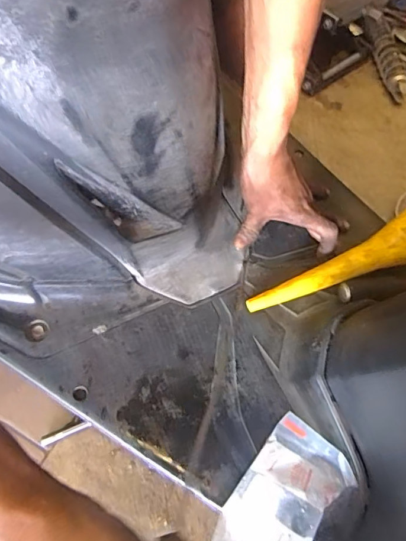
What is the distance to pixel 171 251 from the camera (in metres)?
0.431

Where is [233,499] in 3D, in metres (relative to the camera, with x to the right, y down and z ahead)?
(0.025, 0.190, 0.354)

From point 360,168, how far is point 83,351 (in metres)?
0.743

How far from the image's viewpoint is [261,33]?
334 millimetres

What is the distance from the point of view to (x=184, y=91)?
316mm

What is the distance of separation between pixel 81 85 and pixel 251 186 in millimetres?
206

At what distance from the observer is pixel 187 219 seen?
399mm

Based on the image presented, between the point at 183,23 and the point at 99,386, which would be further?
the point at 99,386

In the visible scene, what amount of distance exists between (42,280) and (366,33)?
1077 mm

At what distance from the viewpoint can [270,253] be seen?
19.01 inches

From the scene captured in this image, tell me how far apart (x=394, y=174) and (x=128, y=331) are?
739 millimetres

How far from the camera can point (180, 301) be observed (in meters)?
0.447

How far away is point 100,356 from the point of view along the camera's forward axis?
414 millimetres

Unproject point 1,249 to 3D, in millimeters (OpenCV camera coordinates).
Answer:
(-165, -17, 361)

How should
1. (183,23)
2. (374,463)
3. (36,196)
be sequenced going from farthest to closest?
1. (374,463)
2. (36,196)
3. (183,23)

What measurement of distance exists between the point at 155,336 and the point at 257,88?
24.9 cm

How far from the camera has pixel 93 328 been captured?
1.387 feet

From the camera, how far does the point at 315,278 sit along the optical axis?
45.2 centimetres

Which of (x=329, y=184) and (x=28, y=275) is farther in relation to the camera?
(x=329, y=184)

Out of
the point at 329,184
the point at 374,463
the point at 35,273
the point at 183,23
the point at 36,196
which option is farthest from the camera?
the point at 329,184

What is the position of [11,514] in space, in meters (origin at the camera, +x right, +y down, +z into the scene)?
(-0.088, 0.112, 0.202)

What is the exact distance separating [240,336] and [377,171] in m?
0.650

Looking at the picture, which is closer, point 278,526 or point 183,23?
point 183,23
